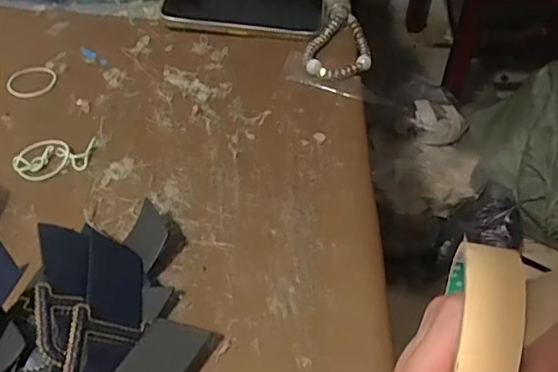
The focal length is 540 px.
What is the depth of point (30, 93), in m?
0.462
